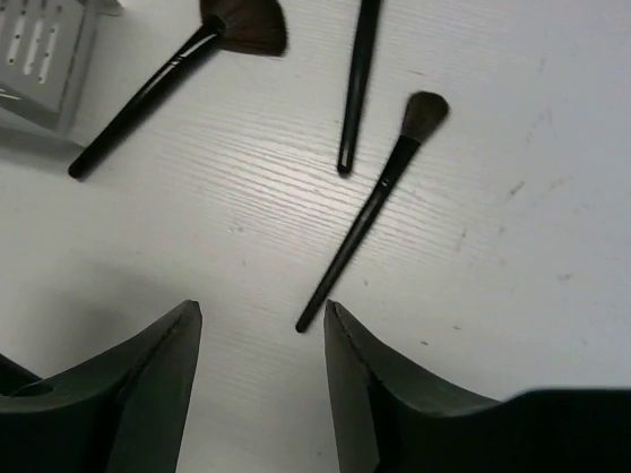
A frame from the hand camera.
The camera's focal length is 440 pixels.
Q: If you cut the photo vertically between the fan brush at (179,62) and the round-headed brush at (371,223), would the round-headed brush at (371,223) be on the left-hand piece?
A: No
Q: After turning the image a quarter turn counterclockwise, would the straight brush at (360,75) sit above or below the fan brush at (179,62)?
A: Above
